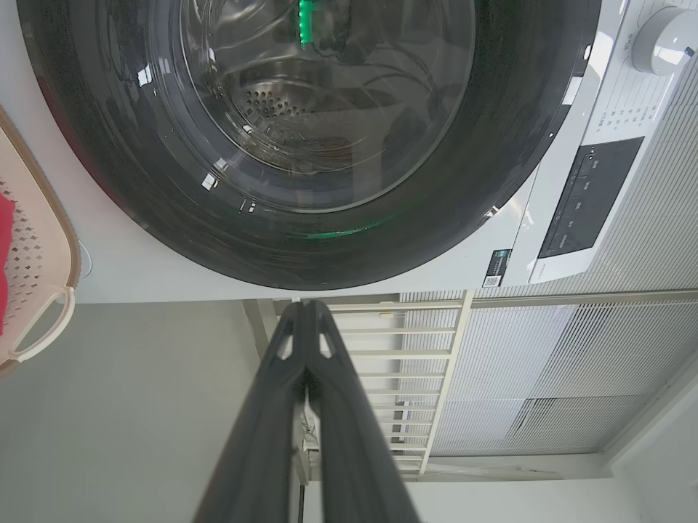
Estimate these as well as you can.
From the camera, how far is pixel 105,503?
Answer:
The camera is 62 centimeters from pixel 105,503.
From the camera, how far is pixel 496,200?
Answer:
The camera is 37 centimeters from pixel 496,200.
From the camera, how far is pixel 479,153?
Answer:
The camera is 35 centimeters from pixel 479,153.
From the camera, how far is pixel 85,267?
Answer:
The camera is 45 centimeters from pixel 85,267.
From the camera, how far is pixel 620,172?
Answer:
The camera is 43 centimeters from pixel 620,172.
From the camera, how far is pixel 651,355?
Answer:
The camera is 188 centimeters from pixel 651,355.
